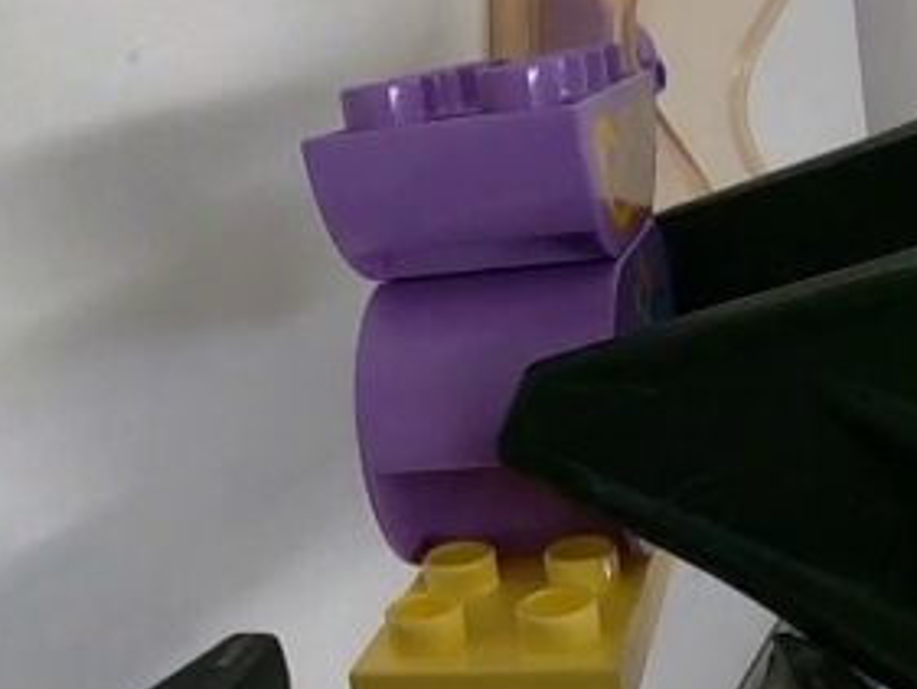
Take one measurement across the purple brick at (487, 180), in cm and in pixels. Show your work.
Actual size ≈ 2.2 cm
Edges: (473, 67), (498, 265)
Apparent size = √((498 − 473)² + (265 − 67)²) = 200 px
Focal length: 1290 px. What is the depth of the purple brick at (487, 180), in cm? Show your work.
Distance from the camera = focal length × actual size ÷ apparent size = 1290 × 2.2 ÷ 200 = 14.2 cm
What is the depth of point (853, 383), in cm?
13.1
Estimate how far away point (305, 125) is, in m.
0.26
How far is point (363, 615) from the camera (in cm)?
28.3
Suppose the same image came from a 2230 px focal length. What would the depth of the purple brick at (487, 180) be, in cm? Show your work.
Distance from the camera = focal length × actual size ÷ apparent size = 2230 × 2.2 ÷ 200 = 24.5 cm
